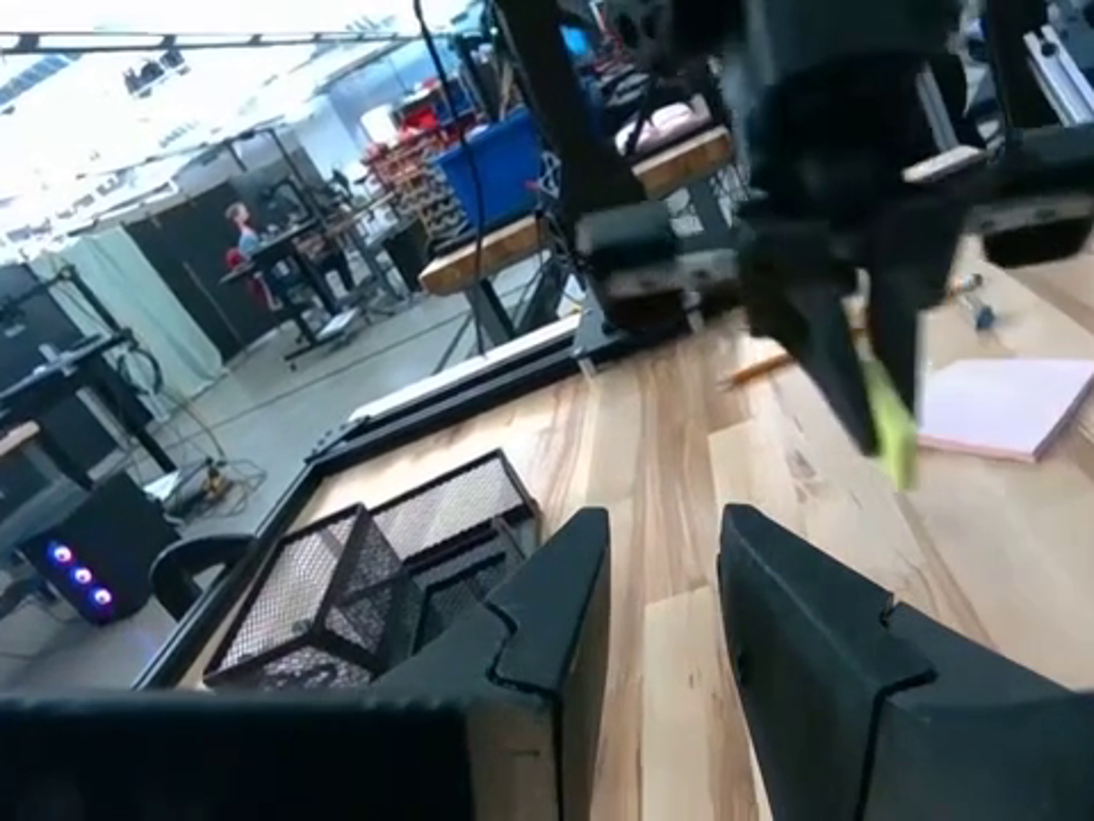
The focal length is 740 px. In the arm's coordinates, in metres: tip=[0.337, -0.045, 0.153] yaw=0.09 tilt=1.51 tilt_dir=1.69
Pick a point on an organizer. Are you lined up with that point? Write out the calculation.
Organizer: pixel (372, 578)
Going straight down, the gripper lands: below the image
Error right in the image ≈ -0.182 m
Error up in the image ≈ 0.209 m
Image right, in the arm's axes = (cos(yaw), sin(yaw)) = (cos(0.09), sin(0.09)) = (0.996, 0.090)
Image up, in the arm's axes = (-sin(yaw), cos(yaw)) = (-0.090, 0.996)
Move = error right × image right + error up × image up = -0.182 × (0.996, 0.090) + 0.209 × (-0.090, 0.996) = (-0.200, 0.192) m
Goal = tip + move = (0.337, -0.045) + (-0.200, 0.192) = (0.137, 0.147) m
Length of the move = √((-0.200)² + 0.192²) = 0.277 m
Lined up (within 0.02 m)? 0.277 ≥ 0.02, so no
